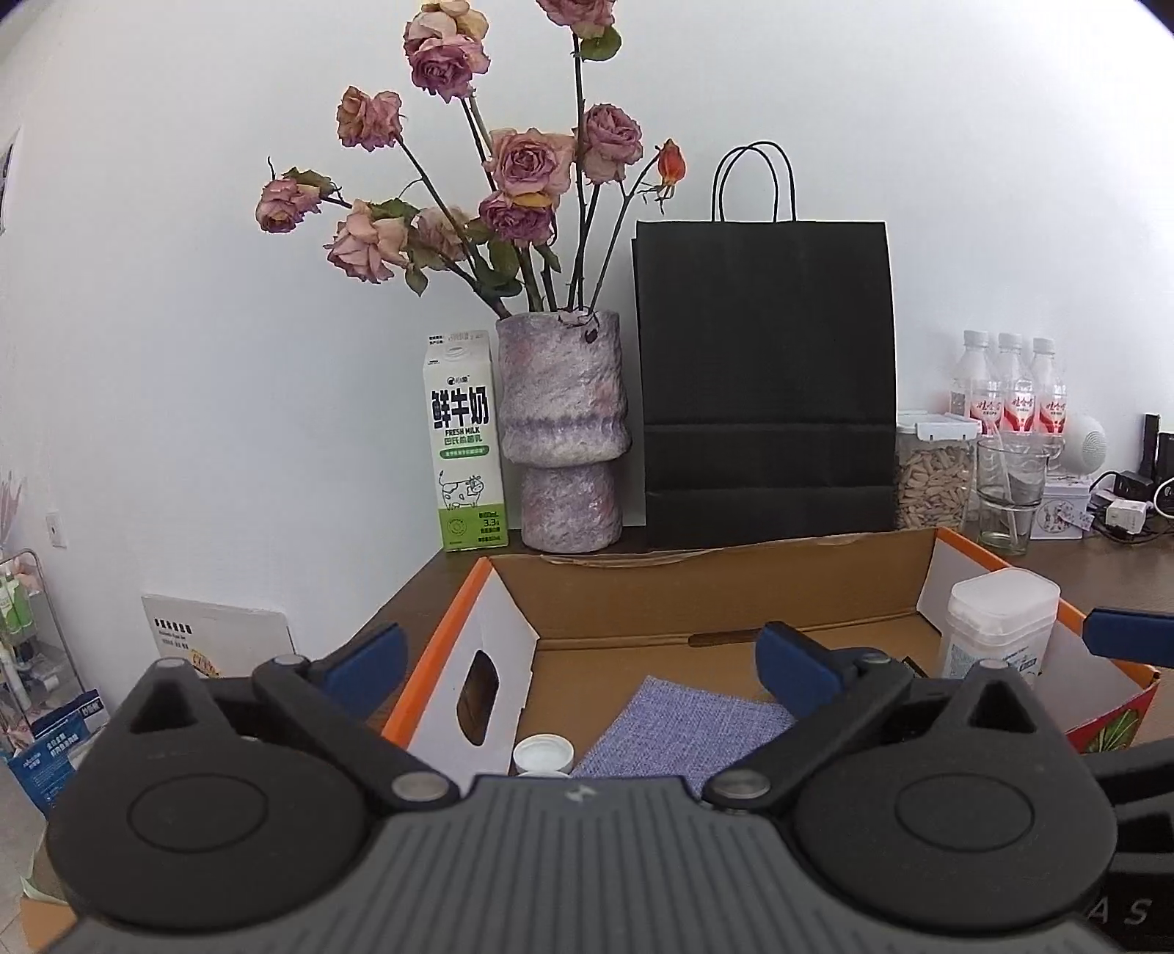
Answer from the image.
The real width of the milk carton near (458,376) is roughly 70mm.
From the look of it, the black paper bag near (768,362) is 486mm from the camera.
The milk carton near (458,376) appears at a camera distance of 542mm.
distance from the milk carton near (458,376) to the black paper bag near (768,362) is roughly 306mm
The length of the milk carton near (458,376) is about 231mm.
